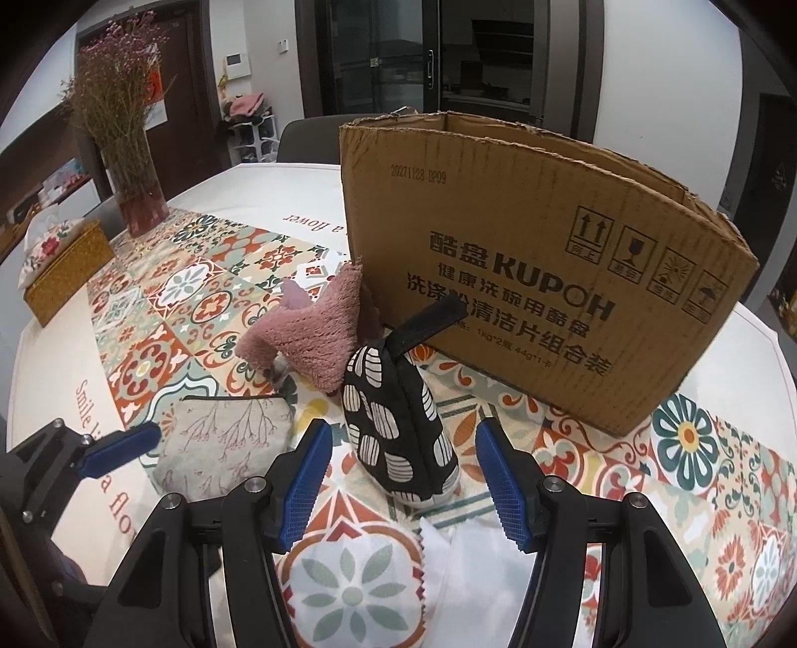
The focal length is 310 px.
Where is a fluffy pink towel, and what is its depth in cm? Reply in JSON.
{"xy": [317, 336], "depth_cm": 17.2}
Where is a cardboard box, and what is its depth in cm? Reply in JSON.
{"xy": [596, 277], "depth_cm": 11.6}
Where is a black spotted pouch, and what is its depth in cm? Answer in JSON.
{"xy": [397, 435], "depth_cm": 12.9}
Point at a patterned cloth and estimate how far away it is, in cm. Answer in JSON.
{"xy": [181, 291], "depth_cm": 30.1}
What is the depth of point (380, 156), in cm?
13.9
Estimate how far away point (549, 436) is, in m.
0.179
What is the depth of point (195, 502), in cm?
6.5
